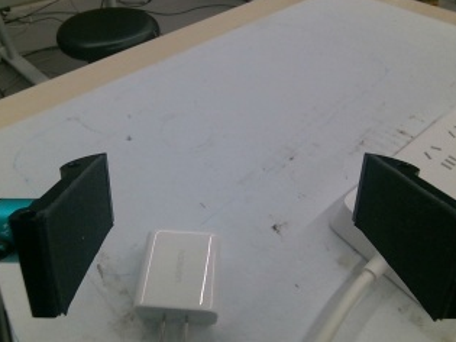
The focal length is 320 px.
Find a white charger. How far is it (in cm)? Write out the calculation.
Pixel: (177, 293)
Edge pixels: (175, 321), (179, 230)
Span in the image = sqrt((179 - 175)**2 + (321 - 230)**2) = 91 px
Physical span ~ 5.2 cm
Distance = focal length * physical span / span in the image = 320 * 5.2 / 91 = 18.3 cm
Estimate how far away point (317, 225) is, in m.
0.237
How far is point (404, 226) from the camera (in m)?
0.082
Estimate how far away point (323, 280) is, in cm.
20.8
